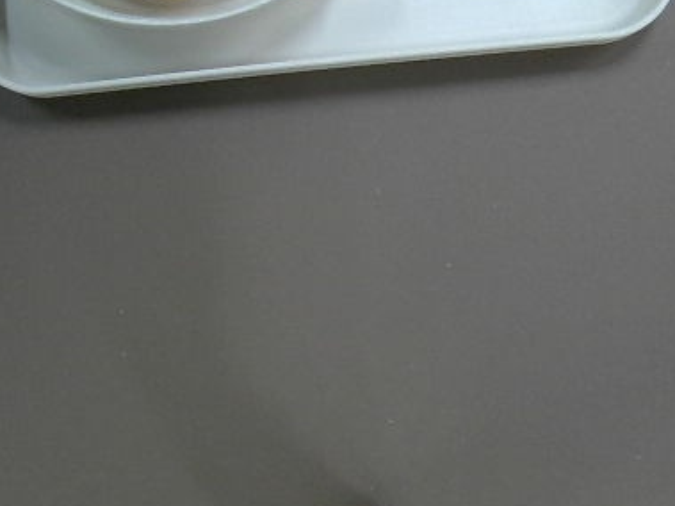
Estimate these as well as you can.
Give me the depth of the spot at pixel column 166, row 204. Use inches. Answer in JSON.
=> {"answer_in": 14.0}
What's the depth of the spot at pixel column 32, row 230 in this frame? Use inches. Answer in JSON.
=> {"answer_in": 14.0}
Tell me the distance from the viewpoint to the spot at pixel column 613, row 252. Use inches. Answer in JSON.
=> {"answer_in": 13.9}
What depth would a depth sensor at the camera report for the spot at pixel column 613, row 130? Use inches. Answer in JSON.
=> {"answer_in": 14.3}
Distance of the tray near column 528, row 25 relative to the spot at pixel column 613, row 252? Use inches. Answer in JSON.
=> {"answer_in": 4.1}
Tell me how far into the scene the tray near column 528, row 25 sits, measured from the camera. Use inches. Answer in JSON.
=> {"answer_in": 14.5}
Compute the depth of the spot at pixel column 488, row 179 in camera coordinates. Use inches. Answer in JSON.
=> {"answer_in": 14.1}
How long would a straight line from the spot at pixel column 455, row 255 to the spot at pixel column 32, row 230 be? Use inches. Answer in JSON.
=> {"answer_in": 7.2}
